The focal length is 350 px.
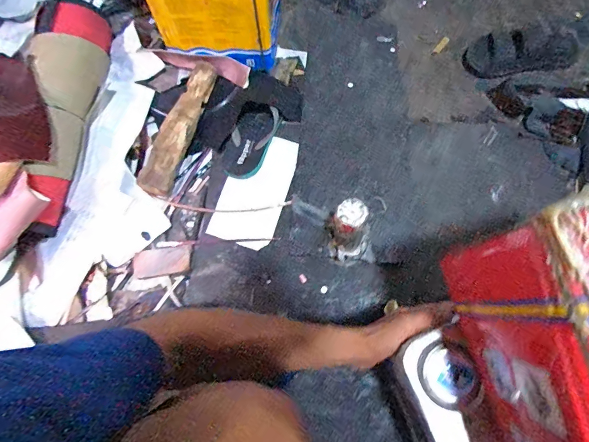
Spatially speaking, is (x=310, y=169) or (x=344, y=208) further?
(x=310, y=169)

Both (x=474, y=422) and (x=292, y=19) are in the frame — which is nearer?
(x=474, y=422)

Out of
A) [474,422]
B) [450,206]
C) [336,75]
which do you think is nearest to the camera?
[474,422]

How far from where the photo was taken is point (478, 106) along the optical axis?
0.753 m

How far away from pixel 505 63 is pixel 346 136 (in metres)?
0.443

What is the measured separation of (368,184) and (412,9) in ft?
1.747

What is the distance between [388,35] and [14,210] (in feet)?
2.779

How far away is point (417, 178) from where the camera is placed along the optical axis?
0.703m

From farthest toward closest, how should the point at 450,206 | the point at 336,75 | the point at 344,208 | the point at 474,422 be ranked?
the point at 336,75, the point at 450,206, the point at 344,208, the point at 474,422

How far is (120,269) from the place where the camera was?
2.256 feet

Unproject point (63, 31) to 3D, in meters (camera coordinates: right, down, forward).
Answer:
(-0.466, -0.388, 0.744)

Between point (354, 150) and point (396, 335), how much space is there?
418 millimetres

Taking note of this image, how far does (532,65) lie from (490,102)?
159 mm

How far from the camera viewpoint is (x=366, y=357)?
16.78 inches

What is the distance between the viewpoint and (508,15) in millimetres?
796

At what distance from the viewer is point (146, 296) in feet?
2.237

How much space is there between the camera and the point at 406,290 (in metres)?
0.637

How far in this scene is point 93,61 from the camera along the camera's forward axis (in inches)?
30.33

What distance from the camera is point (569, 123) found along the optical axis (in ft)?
2.344

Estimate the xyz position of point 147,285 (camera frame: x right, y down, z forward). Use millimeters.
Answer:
(-265, 115, 686)

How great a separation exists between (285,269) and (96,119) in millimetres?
490

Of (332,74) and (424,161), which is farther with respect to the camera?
(332,74)

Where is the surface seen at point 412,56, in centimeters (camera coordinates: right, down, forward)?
(29.5, -40.8, 81.7)
